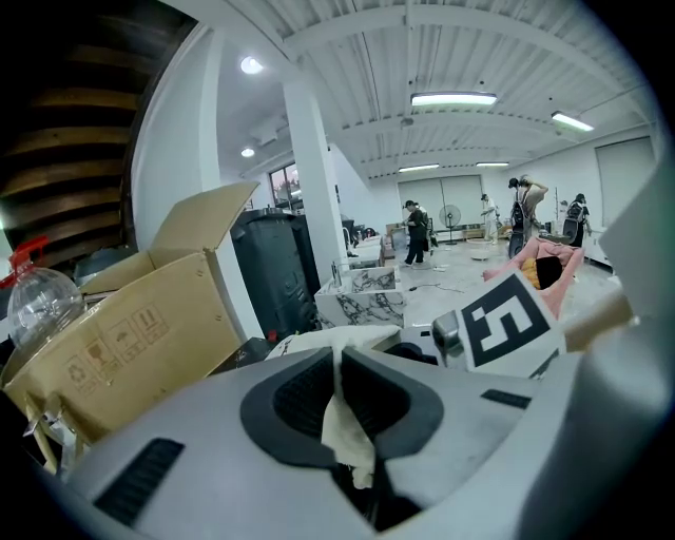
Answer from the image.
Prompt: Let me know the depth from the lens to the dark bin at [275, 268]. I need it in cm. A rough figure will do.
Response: 93 cm

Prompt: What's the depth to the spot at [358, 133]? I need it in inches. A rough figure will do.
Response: 94 in

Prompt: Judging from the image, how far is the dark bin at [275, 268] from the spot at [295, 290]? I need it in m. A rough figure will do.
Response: 0.22 m

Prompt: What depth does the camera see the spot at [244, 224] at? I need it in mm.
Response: 772 mm

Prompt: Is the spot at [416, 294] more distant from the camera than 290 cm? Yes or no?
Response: No

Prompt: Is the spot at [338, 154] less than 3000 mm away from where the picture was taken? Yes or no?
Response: No

